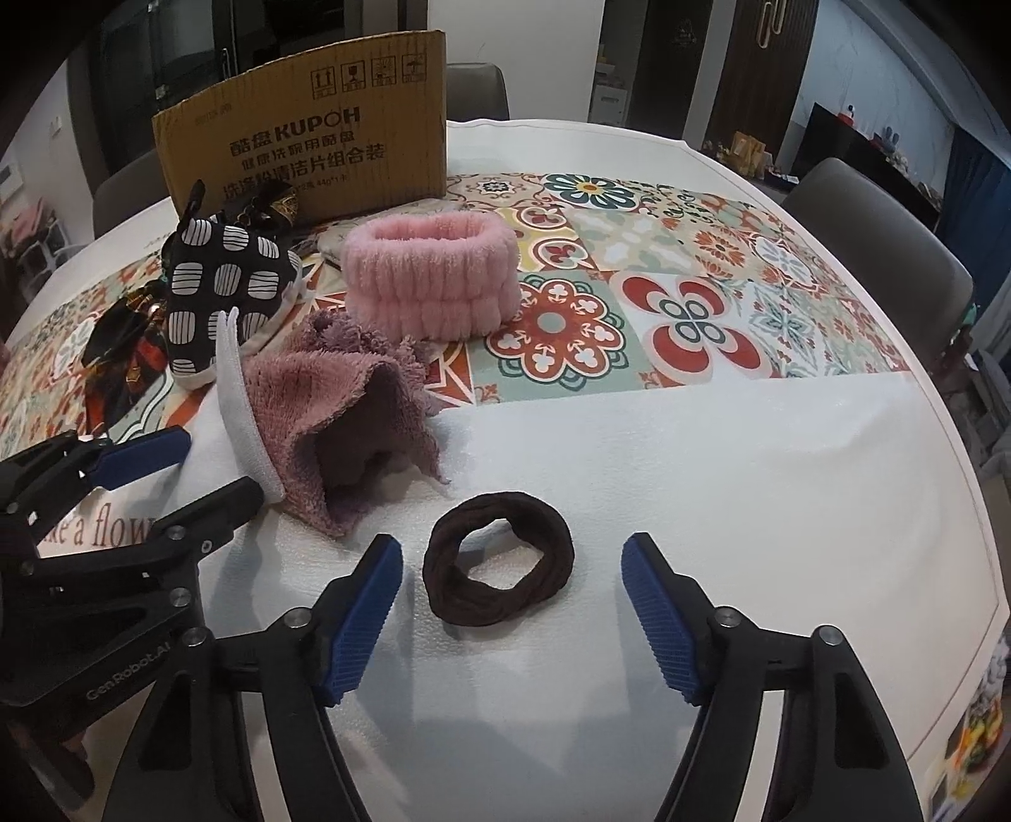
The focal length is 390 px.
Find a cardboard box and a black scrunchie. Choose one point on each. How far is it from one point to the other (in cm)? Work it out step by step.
Cardboard box: at (345, 121), depth: about 18.9 cm
Black scrunchie: at (461, 601), depth: about 11.5 cm
Offset in the image plane: about 29.2 cm
Depth offset = 18.9 - 11.5 = 7.4 cm
Distance = sqrt(offset in the image plane^2 + depth offset^2) = sqrt(29.2^2 + 7.4^2) = 30.1 cm
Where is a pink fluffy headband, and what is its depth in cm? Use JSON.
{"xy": [440, 275], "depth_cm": 15.4}
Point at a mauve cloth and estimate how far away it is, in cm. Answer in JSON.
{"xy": [339, 401], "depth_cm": 10.8}
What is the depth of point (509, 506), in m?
0.119
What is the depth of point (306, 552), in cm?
12.8
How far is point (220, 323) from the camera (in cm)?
11.3
